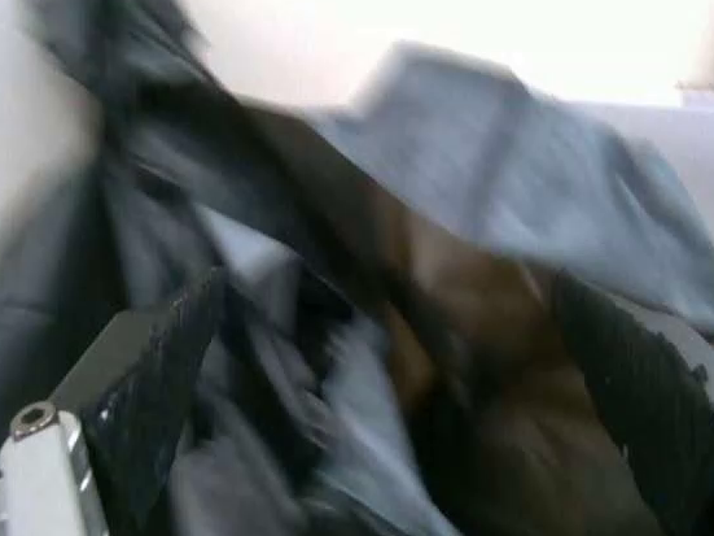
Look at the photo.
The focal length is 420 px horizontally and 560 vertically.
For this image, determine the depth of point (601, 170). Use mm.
Roughly 168 mm.
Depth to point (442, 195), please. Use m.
Roughly 0.183 m.
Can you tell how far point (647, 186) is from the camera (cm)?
Roughly 16.2 cm.
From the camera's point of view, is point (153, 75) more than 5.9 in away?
Yes.
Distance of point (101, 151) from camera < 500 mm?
Yes.
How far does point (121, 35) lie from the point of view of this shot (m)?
Roughly 0.234 m.
